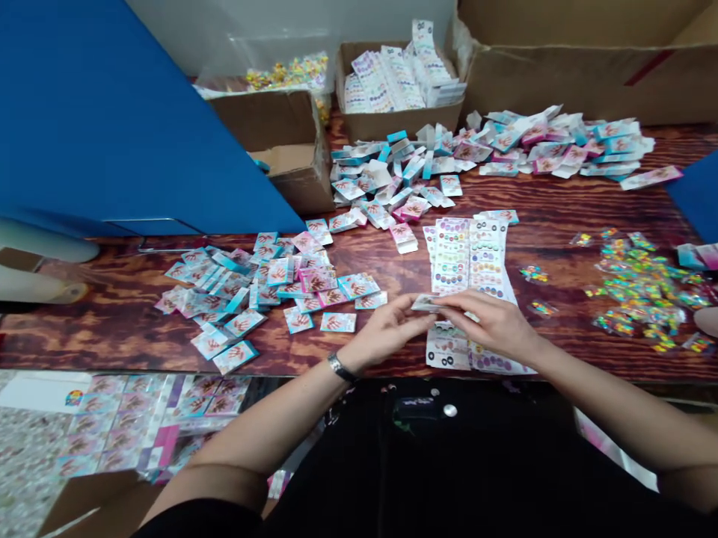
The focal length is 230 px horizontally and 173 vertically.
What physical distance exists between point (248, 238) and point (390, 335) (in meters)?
0.455

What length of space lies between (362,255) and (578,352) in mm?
450

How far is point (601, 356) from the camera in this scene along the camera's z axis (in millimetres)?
356

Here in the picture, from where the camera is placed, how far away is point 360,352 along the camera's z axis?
0.264 metres

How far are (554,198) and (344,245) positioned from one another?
50.1cm

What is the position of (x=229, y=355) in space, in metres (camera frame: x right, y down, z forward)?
(-0.220, 0.199, 0.431)

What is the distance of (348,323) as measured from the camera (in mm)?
421

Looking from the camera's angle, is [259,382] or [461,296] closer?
[461,296]

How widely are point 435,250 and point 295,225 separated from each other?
29.1cm

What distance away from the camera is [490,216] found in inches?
18.51

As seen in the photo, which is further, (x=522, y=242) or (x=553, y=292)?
(x=522, y=242)

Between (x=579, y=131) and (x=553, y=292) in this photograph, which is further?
(x=579, y=131)

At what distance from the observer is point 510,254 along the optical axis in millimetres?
446

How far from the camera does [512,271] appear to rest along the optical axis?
1.400ft

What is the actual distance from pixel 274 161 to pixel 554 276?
0.763 metres

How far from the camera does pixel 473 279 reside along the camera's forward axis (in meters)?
0.410

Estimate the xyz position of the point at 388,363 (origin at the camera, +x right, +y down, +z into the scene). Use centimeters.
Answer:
(5.3, 21.6, 39.7)

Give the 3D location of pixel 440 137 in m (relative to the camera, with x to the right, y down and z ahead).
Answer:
(0.181, -0.388, 0.497)

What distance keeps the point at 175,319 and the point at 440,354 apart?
49.9 centimetres

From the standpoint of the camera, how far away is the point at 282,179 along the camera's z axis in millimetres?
459

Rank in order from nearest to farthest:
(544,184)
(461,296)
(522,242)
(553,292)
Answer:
(461,296) → (553,292) → (522,242) → (544,184)

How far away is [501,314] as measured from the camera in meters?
0.235

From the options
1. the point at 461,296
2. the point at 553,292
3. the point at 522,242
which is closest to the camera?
the point at 461,296
